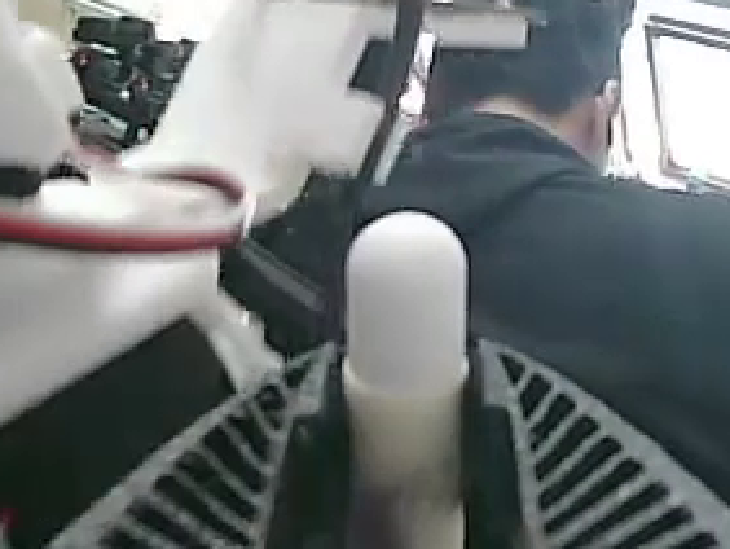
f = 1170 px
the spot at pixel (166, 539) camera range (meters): 0.099
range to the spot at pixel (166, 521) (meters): 0.100
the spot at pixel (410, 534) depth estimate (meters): 0.130
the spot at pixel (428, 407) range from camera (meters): 0.124
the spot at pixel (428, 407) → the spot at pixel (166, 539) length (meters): 0.035
